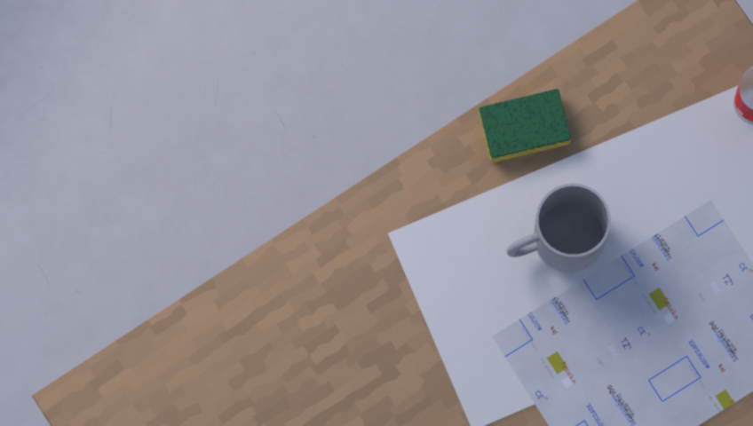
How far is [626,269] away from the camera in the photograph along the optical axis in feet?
9.928

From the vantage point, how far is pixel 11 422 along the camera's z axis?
3696 millimetres

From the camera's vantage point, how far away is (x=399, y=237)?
3043 millimetres

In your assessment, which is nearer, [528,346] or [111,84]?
[528,346]

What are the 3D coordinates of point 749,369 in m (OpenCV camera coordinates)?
(0.423, 0.178, 3.000)

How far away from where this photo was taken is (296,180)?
3.743 meters

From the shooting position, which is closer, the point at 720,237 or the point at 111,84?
the point at 720,237

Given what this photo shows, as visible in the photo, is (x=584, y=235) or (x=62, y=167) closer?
(x=584, y=235)

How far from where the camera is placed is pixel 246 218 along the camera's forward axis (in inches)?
147.07

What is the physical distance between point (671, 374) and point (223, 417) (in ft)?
1.682

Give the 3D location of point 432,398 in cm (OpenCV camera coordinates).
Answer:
(6.4, 21.1, 301.0)

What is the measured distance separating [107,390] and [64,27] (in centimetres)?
91.4

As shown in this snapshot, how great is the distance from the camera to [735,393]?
2.996 meters

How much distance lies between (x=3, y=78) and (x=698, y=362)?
1246 millimetres

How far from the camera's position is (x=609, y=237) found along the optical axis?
3034 mm

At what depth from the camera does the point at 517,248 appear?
2.947 m

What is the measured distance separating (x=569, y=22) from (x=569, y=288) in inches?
32.60
